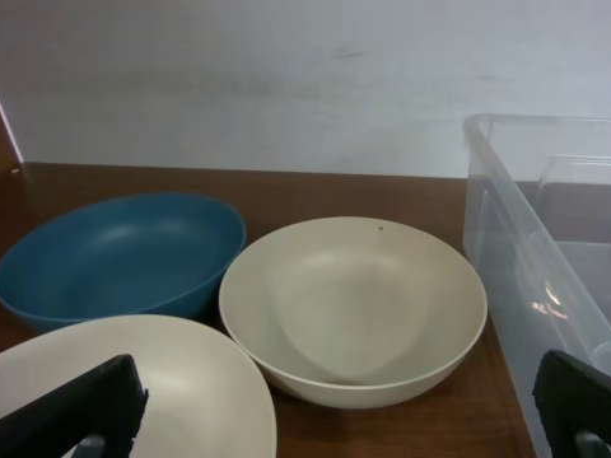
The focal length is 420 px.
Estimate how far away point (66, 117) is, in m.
0.613
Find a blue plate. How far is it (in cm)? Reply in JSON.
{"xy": [131, 256], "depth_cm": 42.6}
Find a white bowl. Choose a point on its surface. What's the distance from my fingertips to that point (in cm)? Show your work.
Where the fingertips would meet: pixel (340, 376), depth ≈ 9.5 cm
White bowl: pixel (351, 298), depth ≈ 37.2 cm
Forward = object depth - fingertip depth = 37.2 - 9.5 = 27.7 cm
Right of the fingertips ≈ 0.8 cm
Down from the fingertips ≈ 2.8 cm
Total distance = √(forward² + right² + down²) = √(27.7² + 0.8² + 2.8²) = 27.9 cm
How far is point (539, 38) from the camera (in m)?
0.518
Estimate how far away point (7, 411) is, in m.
0.235
